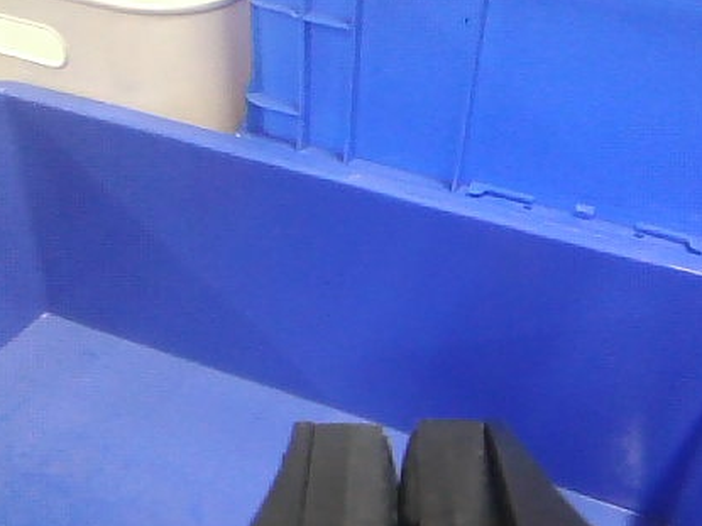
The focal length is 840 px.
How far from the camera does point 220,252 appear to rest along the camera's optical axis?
508 mm

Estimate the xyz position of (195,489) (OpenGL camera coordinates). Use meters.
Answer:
(-0.087, -0.128, -0.482)

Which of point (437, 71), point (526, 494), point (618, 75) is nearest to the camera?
point (526, 494)

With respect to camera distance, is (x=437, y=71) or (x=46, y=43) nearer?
(x=437, y=71)

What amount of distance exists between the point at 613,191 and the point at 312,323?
0.193m

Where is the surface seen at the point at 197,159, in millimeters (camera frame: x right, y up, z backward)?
(-86, 59, -482)

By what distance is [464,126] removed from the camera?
0.432 meters

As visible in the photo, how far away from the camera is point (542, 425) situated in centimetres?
47.1

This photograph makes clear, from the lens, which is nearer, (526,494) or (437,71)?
(526,494)

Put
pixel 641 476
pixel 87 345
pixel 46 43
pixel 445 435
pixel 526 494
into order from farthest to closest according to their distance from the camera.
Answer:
1. pixel 87 345
2. pixel 46 43
3. pixel 641 476
4. pixel 445 435
5. pixel 526 494

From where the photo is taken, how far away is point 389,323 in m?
0.481

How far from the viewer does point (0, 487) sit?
48.1cm

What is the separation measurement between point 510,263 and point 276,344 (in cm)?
16.8

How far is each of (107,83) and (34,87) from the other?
0.162 feet

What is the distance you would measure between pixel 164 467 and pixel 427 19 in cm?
29.1

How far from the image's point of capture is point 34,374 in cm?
55.5

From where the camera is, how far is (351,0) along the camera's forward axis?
0.427m

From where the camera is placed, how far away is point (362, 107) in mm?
454

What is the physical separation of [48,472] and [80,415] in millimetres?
45

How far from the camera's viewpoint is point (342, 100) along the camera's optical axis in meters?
0.458

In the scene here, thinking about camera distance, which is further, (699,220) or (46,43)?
(46,43)

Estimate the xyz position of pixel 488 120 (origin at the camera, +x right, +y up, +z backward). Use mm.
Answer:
(71, 73, -427)

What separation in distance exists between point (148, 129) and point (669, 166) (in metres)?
0.284
